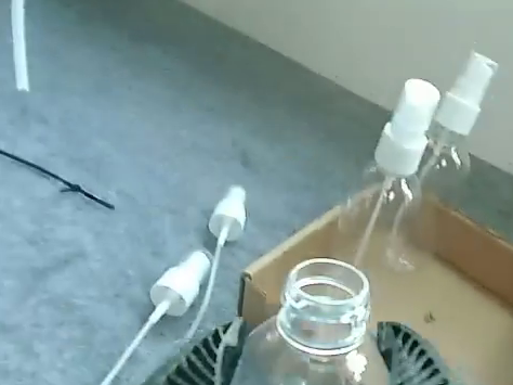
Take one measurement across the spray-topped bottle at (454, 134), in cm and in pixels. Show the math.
Real size ≈ 8.4 cm
Edge pixels: (437, 196), (477, 53)
Size in pixels = sqrt((477 - 437)^2 + (196 - 53)^2) = 148 px
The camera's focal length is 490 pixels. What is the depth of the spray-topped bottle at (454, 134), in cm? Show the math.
Distance = focal length * real size / size in pixels = 490 * 8.4 / 148 = 27.8 cm
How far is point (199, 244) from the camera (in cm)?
32.4
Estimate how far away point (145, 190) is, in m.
0.353
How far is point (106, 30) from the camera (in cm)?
52.3
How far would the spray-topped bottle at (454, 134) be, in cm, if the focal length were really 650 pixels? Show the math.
Distance = focal length * real size / size in pixels = 650 * 8.4 / 148 = 36.9 cm
